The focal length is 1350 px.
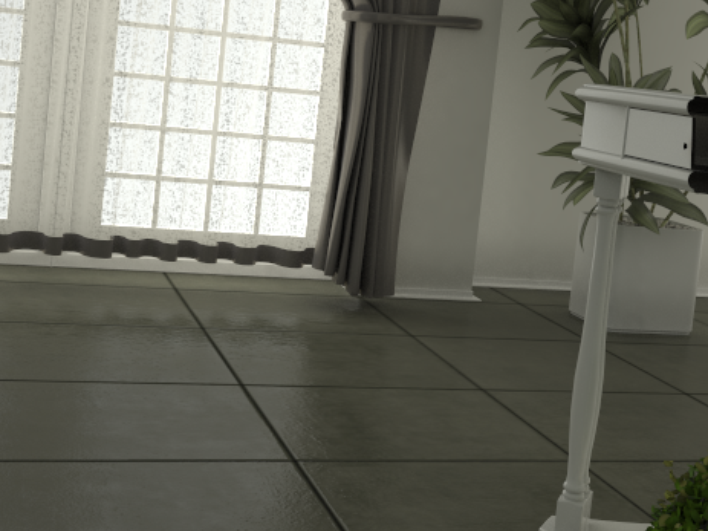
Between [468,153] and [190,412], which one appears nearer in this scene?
[190,412]

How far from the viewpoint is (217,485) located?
8.30ft

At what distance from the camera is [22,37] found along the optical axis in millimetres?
4109

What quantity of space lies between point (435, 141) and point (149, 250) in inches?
40.2

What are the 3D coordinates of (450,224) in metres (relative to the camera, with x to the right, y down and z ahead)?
(0.33, -0.14, 4.67)

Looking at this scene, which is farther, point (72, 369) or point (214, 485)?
point (72, 369)

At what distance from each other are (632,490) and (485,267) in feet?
7.84

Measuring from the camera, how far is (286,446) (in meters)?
2.81

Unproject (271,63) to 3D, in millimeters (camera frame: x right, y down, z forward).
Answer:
(-262, -643, 4307)

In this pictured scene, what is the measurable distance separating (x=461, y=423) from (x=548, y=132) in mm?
2161

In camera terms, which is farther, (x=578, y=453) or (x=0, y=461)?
(x=0, y=461)

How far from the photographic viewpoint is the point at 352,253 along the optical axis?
4.24m

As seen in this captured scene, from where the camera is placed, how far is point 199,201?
14.5 feet

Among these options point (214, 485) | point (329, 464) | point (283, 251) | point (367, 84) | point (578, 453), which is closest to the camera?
point (578, 453)

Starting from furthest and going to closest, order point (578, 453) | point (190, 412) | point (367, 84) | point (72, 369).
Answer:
point (367, 84), point (72, 369), point (190, 412), point (578, 453)

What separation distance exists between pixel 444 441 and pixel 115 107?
70.6 inches

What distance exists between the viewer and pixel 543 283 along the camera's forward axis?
5125mm

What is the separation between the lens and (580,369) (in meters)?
1.76

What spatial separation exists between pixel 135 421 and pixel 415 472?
0.61 meters

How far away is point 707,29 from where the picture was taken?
16.8 ft

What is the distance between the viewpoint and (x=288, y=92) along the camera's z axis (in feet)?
14.5

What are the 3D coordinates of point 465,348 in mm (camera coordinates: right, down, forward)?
(324, 239, 3920)

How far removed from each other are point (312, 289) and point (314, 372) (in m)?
1.18
